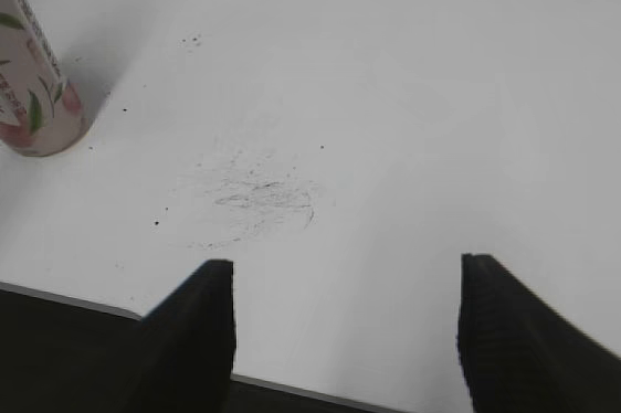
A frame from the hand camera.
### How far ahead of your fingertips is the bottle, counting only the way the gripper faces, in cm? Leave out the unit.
28.4

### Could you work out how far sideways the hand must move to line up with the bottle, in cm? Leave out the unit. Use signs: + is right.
-21.7

